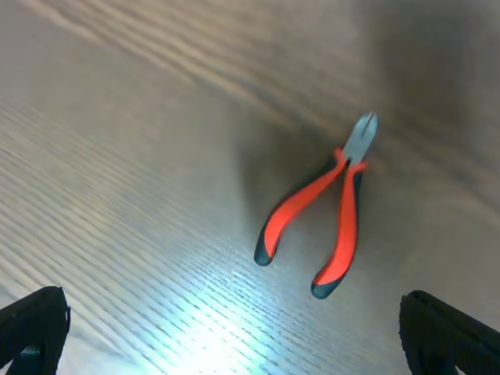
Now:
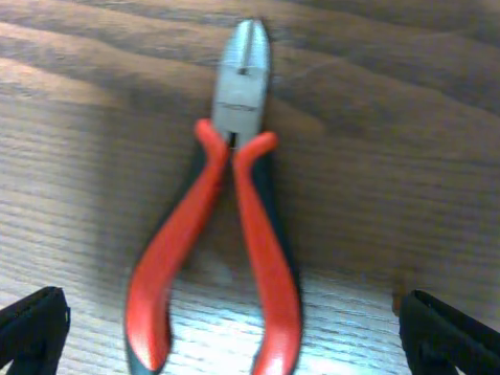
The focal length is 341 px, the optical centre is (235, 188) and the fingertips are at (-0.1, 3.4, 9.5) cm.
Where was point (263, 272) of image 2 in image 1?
[343, 228]
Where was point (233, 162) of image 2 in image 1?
[346, 170]
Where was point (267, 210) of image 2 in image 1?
[355, 198]
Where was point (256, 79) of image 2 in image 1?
[368, 139]
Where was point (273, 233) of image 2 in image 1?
[355, 208]
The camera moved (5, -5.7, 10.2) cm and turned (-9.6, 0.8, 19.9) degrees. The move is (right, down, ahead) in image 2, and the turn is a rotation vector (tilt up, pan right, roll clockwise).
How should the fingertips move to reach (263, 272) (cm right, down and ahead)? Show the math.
Match in image 1: (343, 228)
Lens distortion: small
Corrected for the turn = (343, 228) rotated by (9.6, -0.8, -19.9) degrees = (336, 133)
Parallax in y = 133 - 272 = -139 px
Pixels from centre = 133 - 188 = -55 px
Depth = (focal length · move down - pixels from centre · move ahead) / parallax = (341 · (-5.7) - (-55) · 10.2) / (-139) = (-1943.7 - (-561)) / (-139) = -1382.7 / (-139) = 9.9 cm
Right of the camera = (x - centre x) · depth / focal length = (263 - 235) · 9.9 / 341 = 0.8 cm
Down from the camera = (y - centre y) · depth / focal length = (272 - 188) · 9.9 / 341 = 2.4 cm
From the fingertips = (right, down, depth) - fingertips = (0.8, 2.4, 9.9) - (-0.1, 3.4, 9.5) = (0.9, -1.0, 0.4) cm
Is that point where the fingertips would close? maybe
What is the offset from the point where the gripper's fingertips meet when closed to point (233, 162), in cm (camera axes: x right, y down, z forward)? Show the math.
Match in image 1: (346, 170)
Lens distortion: small
Corrected for the turn = (346, 170) rotated by (9.6, -0.8, -19.9) degrees = (321, 76)
Parallax in x = 321 - 233 = 88 px
Pixels from centre = 321 - 235 = 86 px
Depth = (focal length · move right - pixels from centre · move ahead) / parallax = (341 · 5 - 86 · 10.2) / 88 = (1705 - 877.2) / 88 = 827.8 / 88 = 9.4 cm
Right of the camera = (x - centre x) · depth / focal length = (233 - 235) · 9.4 / 341 = -0.1 cm
Down from the camera = (y - centre y) · depth / focal length = (162 - 188) · 9.4 / 341 = -0.7 cm
From the fingertips = (right, down, depth) - fingertips = (-0.1, -0.7, 9.4) - (-0.1, 3.4, 9.5) = (0.0, -4.1, -0.1) cm
Is that point where the fingertips would close? no
